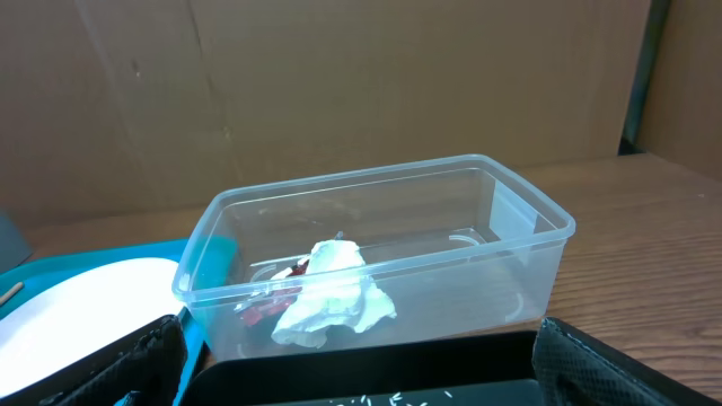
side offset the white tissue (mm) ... 13 left
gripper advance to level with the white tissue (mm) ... 156
